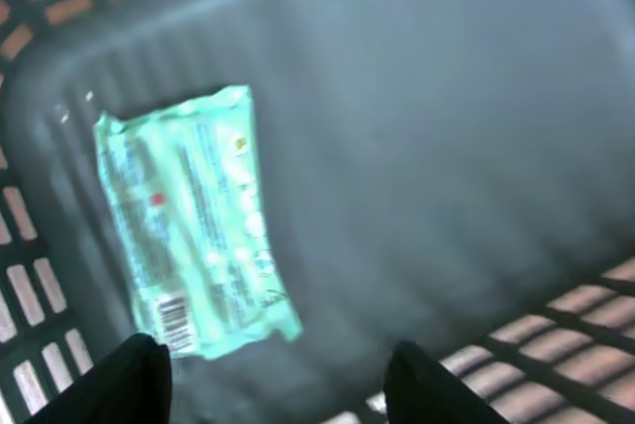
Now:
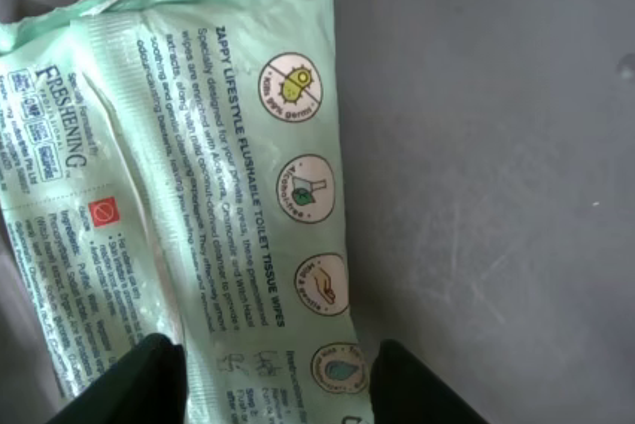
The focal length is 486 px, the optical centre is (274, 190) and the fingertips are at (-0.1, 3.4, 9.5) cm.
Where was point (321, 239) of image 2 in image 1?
[252, 206]
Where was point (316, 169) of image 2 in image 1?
[248, 176]
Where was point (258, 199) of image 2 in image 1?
[225, 190]
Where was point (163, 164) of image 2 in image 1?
[184, 179]
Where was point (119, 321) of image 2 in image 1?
[163, 252]
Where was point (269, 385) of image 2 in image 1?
[231, 278]
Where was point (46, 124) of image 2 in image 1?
[135, 162]
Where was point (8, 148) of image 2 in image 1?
[117, 172]
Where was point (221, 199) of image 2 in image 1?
[210, 192]
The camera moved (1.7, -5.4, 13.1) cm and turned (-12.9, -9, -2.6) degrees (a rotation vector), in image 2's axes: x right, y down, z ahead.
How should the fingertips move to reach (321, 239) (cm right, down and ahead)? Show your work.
In image 1: (252, 206)
Lens distortion: small
Corrected for the turn = (252, 206) rotated by (12.9, 9, 2.6) degrees = (331, 96)
Disparity in y = 96 - 239 = -143 px
Pixels from centre = 96 - 190 = -94 px
Depth = (focal length * move down - pixels from centre * move ahead) / disparity = (486 * (-5.4) - (-94) * 13.1) / (-143) = (-2624.4 - (-1231.4)) / (-143) = -1393 / (-143) = 9.7 cm
Right of the camera = (x - centre x) * depth / focal length = (321 - 274) * 9.7 / 486 = 0.9 cm
Down from the camera = (y - centre y) * depth / focal length = (239 - 190) * 9.7 / 486 = 1.0 cm
From the fingertips = (right, down, depth) - fingertips = (0.9, 1.0, 9.7) - (-0.1, 3.4, 9.5) = (1.0, -2.4, 0.2) cm
Is that point where the fingertips would close? no
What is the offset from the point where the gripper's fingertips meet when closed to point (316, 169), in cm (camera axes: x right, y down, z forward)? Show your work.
In image 1: (248, 176)
Lens distortion: small
Corrected for the turn = (248, 176) rotated by (12.9, 9, 2.6) degrees = (329, 64)
Disparity in y = 64 - 169 = -105 px
Pixels from centre = 64 - 190 = -126 px
Depth = (focal length * move down - pixels from centre * move ahead) / disparity = (486 * (-5.4) - (-126) * 13.1) / (-105) = (-2624.4 - (-1650.6)) / (-105) = -973.8 / (-105) = 9.3 cm
Right of the camera = (x - centre x) * depth / focal length = (316 - 274) * 9.3 / 486 = 0.8 cm
Down from the camera = (y - centre y) * depth / focal length = (169 - 190) * 9.3 / 486 = -0.4 cm
From the fingertips = (right, down, depth) - fingertips = (0.8, -0.4, 9.3) - (-0.1, 3.4, 9.5) = (0.9, -3.8, -0.2) cm
Is that point where the fingertips would close? no
